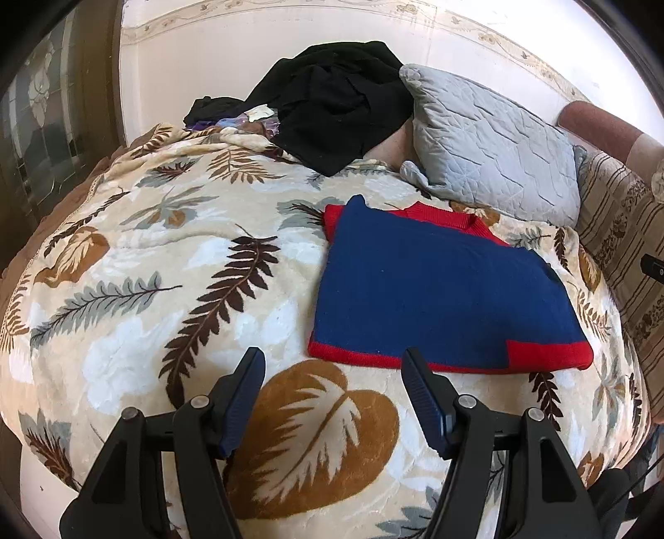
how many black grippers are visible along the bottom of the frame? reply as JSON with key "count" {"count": 2}
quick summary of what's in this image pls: Two black grippers reach in from the bottom toward a folded blue and red piece of fabric on a leaf-print blanket, with a grey quilted pillow and a pile of black cloth behind it.
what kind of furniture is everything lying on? a bed
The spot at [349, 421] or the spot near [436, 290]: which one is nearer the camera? The spot at [349, 421]
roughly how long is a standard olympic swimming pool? 50 metres
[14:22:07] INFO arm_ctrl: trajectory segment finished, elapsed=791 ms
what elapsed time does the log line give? The log line gives an elapsed time of 791 ms.
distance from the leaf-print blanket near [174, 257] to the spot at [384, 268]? 23.9 cm
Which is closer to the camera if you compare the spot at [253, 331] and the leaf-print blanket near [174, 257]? The spot at [253, 331]
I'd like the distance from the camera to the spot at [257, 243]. 29.5 cm
